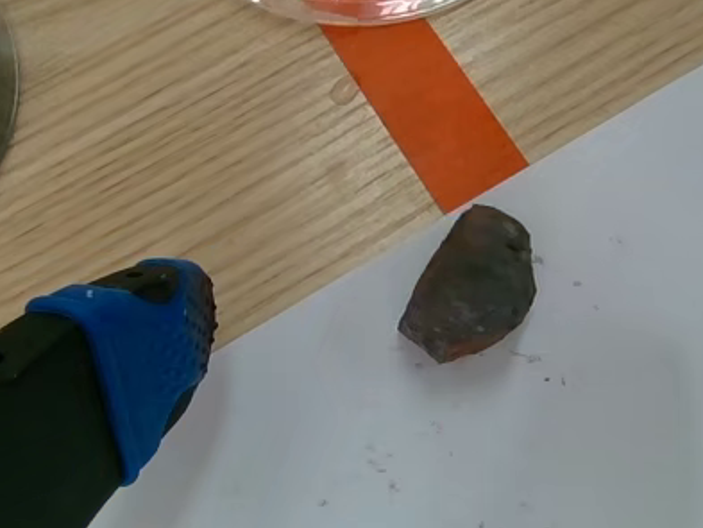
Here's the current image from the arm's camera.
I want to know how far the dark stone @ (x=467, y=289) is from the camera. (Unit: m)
0.110 m.
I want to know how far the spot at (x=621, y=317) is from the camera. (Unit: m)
0.127 m.
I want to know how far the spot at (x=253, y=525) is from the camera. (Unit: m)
0.121 m.
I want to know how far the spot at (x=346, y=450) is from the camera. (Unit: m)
0.123 m.
